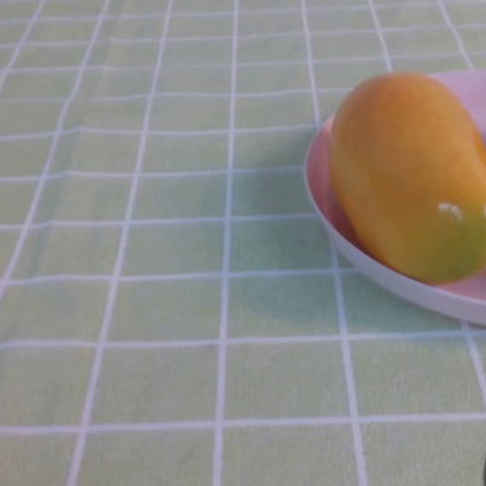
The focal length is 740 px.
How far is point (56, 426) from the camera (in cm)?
26.6
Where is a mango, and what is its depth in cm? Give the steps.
Position in the image: (419, 187)
Endpoints: (345, 215), (485, 145)
Size in pixels = √((485 − 345)² + (215 − 145)²) = 157 px
Real size ≈ 6.1 cm
Distance = focal length × real size ÷ size in pixels = 740 × 6.1 ÷ 157 = 28.8 cm
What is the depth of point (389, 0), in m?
0.53
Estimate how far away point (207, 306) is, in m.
0.31
